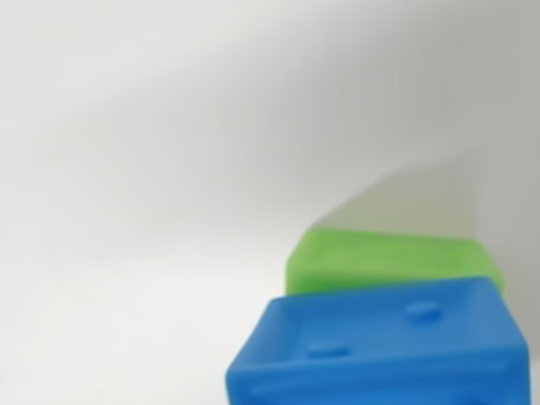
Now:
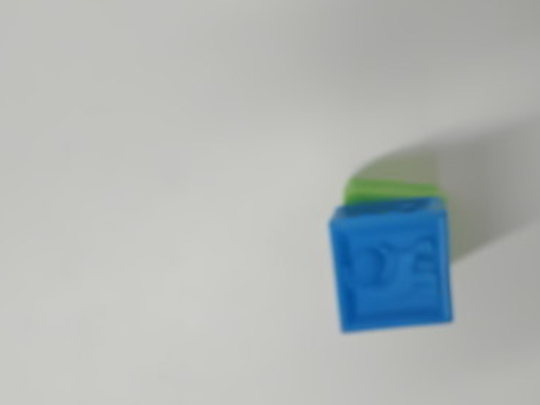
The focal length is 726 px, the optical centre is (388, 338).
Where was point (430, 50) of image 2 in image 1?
out of view
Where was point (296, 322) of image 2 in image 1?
out of view
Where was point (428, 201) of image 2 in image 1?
[469, 295]
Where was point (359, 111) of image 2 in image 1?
[327, 102]
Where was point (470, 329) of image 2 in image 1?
out of view
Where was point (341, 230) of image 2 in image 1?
[262, 392]
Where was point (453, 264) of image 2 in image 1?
hidden
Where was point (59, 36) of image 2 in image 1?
out of view
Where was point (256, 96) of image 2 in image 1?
[125, 73]
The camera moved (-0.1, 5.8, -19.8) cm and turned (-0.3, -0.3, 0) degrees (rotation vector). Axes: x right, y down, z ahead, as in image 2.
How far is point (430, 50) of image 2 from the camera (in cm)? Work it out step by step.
Match in image 1: out of view, so can't triangulate
Depth by eye ~ 40.1 cm
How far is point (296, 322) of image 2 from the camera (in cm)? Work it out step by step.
Match in image 1: out of view, so can't triangulate
Depth by eye ~ 44.8 cm
